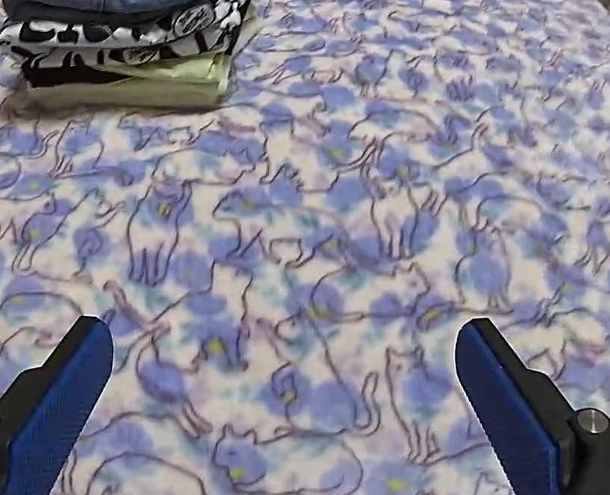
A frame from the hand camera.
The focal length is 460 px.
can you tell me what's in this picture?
a gripper with two open fingers is over a pale cloth covered in cat outlines and blue blotches, with a stack of folded fabric items at the top left.

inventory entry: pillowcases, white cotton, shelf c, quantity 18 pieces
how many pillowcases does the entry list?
18 pieces

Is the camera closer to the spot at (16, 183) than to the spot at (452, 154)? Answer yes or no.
yes

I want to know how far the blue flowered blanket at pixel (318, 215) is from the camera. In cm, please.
45.9 cm

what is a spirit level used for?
it's used to check whether a surface is perfectly horizontal or vertical.

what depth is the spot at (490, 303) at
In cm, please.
42.2 cm

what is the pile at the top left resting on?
the pile of folded fabric is resting on a cat-patterned cloth.

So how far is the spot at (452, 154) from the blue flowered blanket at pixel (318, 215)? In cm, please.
19.5 cm

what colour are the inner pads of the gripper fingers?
the inner pads are blue.

